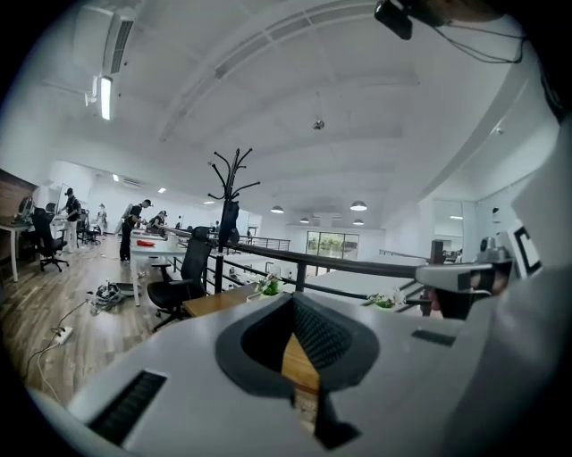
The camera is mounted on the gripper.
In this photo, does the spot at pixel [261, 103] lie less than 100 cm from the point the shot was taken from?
no
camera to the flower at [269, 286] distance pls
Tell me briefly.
Roughly 66.0 cm from the viewpoint.
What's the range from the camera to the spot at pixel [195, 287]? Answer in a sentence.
I'd estimate 118.5 cm.
